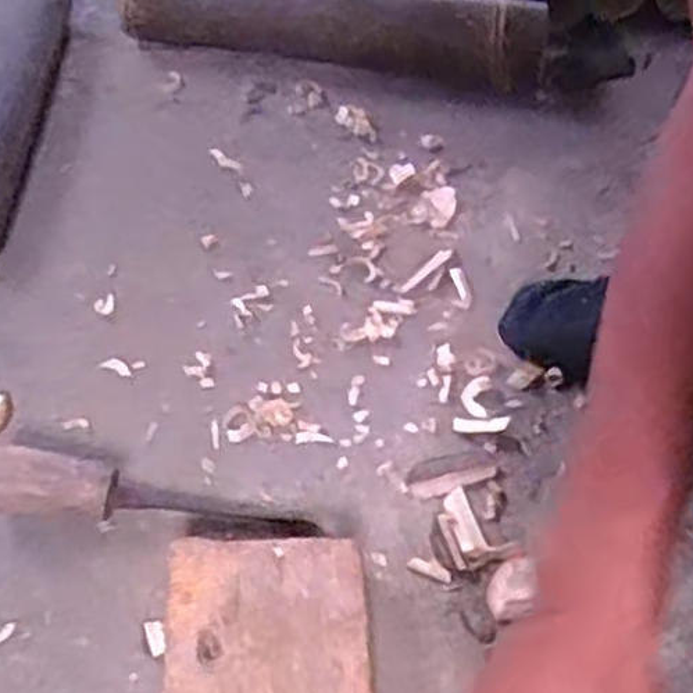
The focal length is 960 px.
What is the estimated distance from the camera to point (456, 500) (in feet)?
2.094

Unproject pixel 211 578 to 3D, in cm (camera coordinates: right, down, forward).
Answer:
(-7.6, 13.1, 56.4)

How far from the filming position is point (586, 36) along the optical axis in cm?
84.0

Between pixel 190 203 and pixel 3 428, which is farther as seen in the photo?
pixel 190 203

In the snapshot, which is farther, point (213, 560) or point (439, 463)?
point (439, 463)

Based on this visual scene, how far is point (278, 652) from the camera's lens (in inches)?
21.78

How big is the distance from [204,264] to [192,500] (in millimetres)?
200

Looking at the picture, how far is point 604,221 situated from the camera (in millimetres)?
753

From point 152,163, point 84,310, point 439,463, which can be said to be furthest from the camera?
point 152,163

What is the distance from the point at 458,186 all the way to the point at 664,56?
0.814 feet

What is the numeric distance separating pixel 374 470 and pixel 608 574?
0.292 m

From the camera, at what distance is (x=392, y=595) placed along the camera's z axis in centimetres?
61.7

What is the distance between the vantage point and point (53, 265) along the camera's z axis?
0.768 meters

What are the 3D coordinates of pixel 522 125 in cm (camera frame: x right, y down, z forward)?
(15.5, -19.4, 82.1)

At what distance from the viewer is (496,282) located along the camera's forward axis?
2.400 ft

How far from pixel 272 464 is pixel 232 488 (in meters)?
0.031

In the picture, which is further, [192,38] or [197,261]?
[192,38]

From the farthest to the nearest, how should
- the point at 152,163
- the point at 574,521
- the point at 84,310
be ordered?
the point at 152,163 → the point at 84,310 → the point at 574,521

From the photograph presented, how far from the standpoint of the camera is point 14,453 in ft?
2.029

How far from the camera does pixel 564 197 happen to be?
30.55 inches

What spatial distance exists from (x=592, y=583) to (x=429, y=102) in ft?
1.808

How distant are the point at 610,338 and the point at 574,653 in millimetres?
126

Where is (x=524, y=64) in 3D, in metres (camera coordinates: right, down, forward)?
(0.158, -0.250, 0.827)
